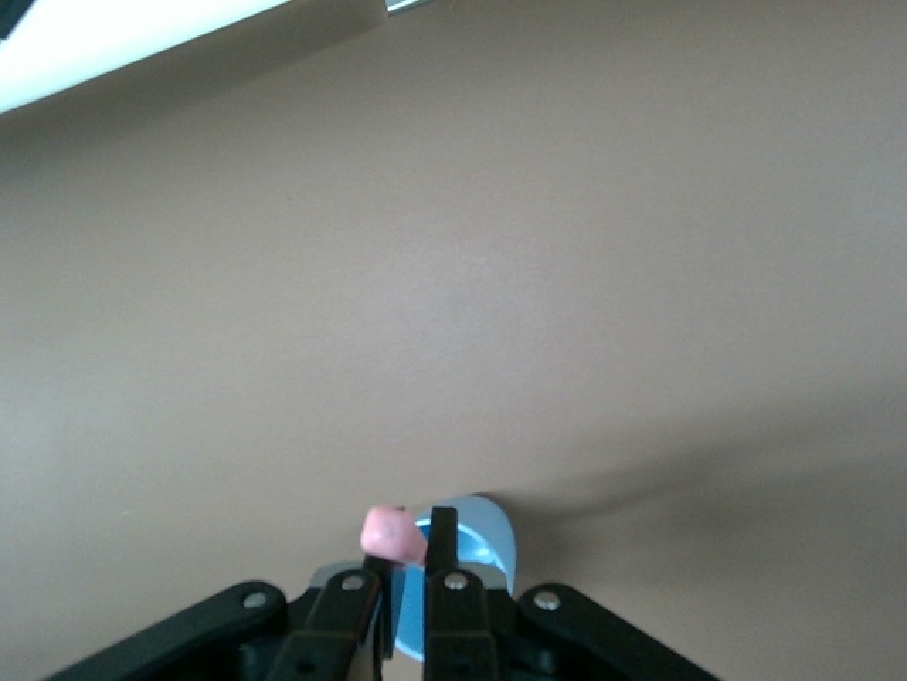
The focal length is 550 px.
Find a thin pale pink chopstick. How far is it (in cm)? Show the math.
Location: (393, 532)
Edge pixels: (361, 529), (425, 542)
Size in pixels = sqrt((425 - 361)**2 + (542 - 529)**2) = 65 px
Physical size ~ 1.7 cm
Distance from the camera = focal length * physical size / size in pixels = 550 * 1.7 / 65 = 14.4 cm
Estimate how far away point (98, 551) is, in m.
0.468
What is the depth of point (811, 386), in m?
0.350
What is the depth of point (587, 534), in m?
0.378
